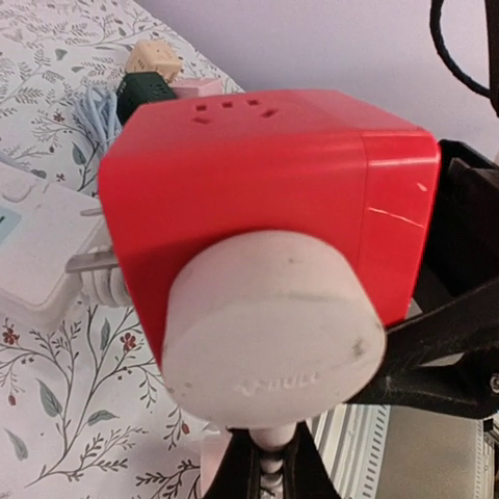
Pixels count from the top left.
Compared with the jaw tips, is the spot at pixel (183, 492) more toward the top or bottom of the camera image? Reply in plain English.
The spot at pixel (183, 492) is closer to the bottom edge than the jaw tips.
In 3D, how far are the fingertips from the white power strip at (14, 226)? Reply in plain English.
I estimate 161 millimetres.
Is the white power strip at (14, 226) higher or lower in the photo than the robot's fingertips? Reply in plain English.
In the photo, the white power strip at (14, 226) appears higher than the robot's fingertips.
